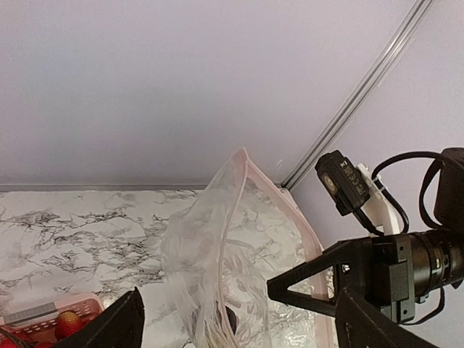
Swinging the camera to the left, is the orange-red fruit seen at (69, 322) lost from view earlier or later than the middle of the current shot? Later.
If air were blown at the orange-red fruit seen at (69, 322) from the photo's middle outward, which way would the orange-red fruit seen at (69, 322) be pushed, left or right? Left.
